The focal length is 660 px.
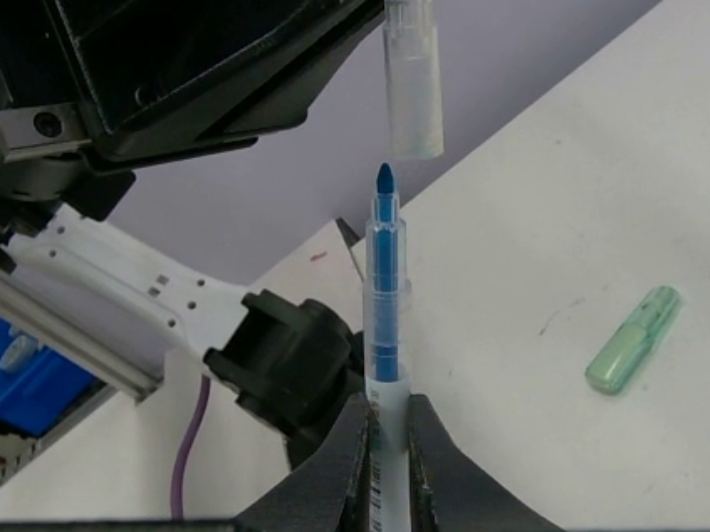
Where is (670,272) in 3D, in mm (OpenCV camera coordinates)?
(221, 4, 449)

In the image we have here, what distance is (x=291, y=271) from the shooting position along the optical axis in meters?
0.746

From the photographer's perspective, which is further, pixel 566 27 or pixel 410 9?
pixel 566 27

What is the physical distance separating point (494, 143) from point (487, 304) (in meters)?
0.209

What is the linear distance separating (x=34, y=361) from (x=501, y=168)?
28.98 inches

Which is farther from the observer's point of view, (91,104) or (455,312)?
(455,312)

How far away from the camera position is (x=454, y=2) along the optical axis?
65.5 centimetres

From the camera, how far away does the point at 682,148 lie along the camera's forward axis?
51.5 centimetres

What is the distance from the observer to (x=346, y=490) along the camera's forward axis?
0.090 metres

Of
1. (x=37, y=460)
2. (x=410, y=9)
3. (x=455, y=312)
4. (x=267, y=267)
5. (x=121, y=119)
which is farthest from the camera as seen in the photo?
(x=37, y=460)

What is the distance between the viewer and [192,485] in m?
0.622

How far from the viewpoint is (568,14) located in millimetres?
687

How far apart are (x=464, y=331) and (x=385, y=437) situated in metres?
0.409

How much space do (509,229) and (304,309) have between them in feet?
0.725

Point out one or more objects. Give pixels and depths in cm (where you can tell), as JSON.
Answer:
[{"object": "thin blue pen", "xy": [385, 301], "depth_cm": 13.1}, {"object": "clear plastic pen cap", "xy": [415, 61]}]

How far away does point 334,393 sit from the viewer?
469mm

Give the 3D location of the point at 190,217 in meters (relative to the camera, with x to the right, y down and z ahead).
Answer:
(-0.173, -0.050, 0.717)

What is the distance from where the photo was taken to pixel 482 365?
504 mm
